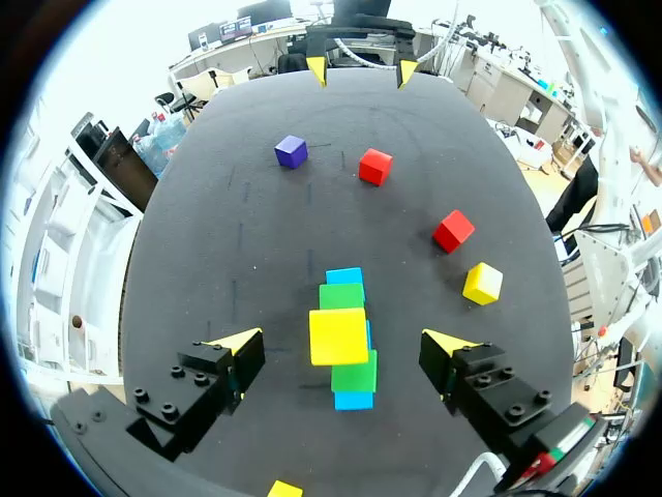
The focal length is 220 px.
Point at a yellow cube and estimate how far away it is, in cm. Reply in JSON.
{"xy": [338, 339], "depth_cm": 11.2}
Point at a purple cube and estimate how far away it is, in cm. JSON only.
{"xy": [291, 150], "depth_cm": 24.8}
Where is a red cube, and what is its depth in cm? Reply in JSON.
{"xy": [375, 163], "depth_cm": 23.8}
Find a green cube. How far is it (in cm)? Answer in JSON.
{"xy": [348, 377], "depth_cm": 12.8}
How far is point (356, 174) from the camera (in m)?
0.271
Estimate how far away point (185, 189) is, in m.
0.274
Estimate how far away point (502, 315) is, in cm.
19.5
